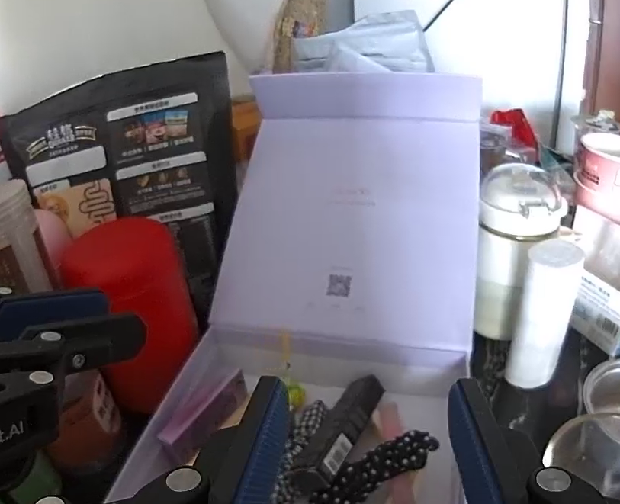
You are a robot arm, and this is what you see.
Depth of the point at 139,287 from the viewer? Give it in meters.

0.332 meters

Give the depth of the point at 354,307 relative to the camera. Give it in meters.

0.376 meters

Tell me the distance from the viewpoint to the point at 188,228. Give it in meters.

0.431 meters

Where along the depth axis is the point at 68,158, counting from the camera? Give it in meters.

0.396 meters

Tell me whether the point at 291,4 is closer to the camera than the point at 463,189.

no

